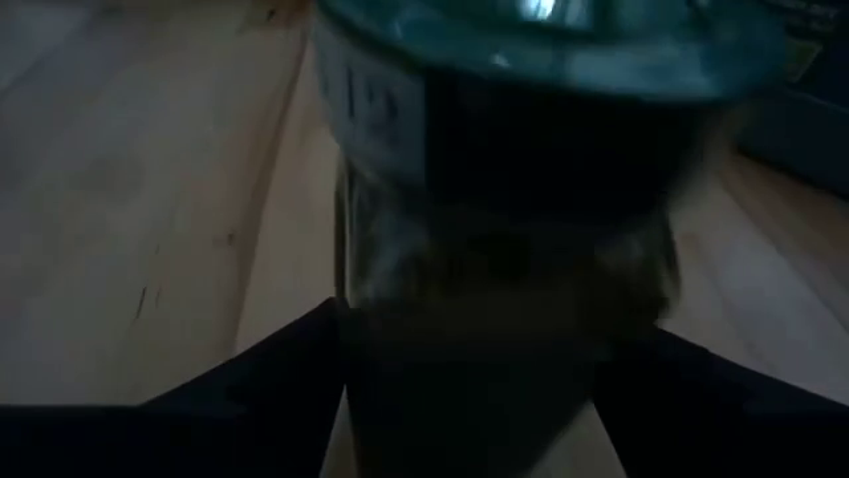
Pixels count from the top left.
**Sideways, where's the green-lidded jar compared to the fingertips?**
Right 1 cm

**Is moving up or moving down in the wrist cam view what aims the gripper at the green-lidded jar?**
Up

